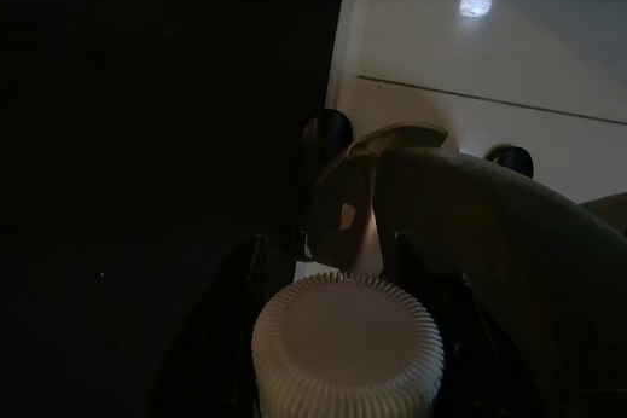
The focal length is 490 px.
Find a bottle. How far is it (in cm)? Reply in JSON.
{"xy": [348, 381], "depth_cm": 6.6}
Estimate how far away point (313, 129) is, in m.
0.600
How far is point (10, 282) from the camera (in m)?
0.625
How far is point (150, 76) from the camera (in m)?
0.587
